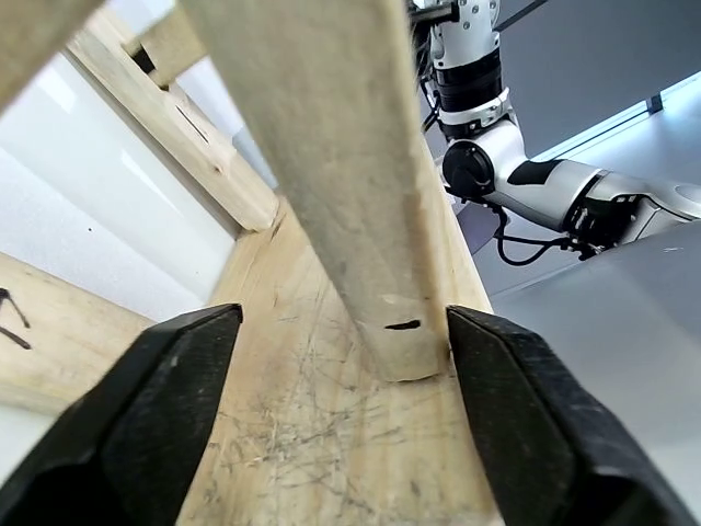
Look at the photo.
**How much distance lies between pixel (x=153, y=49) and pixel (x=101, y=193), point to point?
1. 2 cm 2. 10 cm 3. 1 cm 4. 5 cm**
2

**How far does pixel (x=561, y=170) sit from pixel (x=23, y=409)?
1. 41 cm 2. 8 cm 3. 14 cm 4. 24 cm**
1

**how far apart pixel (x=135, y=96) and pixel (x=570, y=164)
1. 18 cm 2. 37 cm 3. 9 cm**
2

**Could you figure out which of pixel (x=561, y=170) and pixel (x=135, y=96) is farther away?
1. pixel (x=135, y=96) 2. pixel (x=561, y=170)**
2

